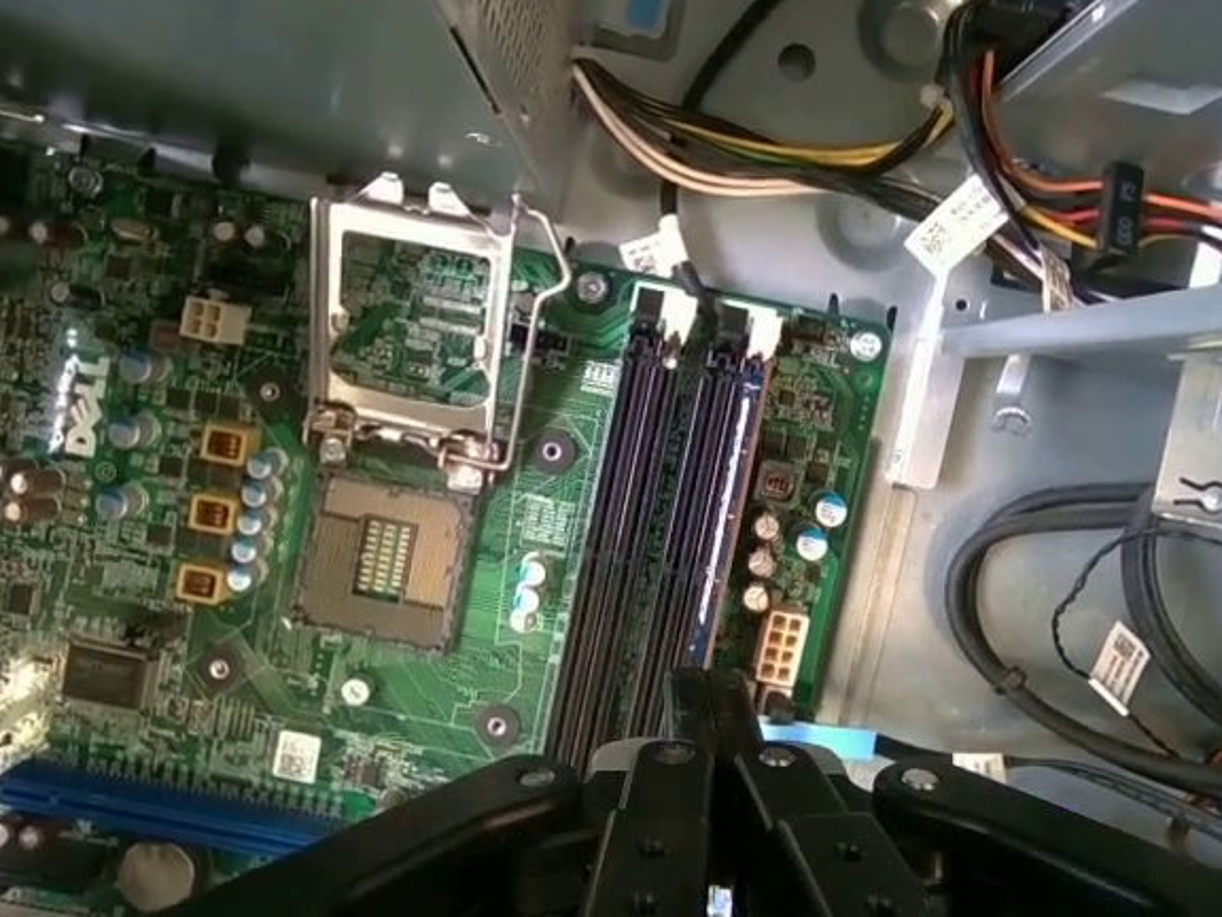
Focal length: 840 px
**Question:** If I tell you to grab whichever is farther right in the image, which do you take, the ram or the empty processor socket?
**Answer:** the ram

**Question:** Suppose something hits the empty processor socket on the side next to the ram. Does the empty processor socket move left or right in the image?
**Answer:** left

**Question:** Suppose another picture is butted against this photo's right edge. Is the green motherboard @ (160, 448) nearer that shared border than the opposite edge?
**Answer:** no

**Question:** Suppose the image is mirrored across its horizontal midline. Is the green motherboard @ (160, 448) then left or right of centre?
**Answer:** left

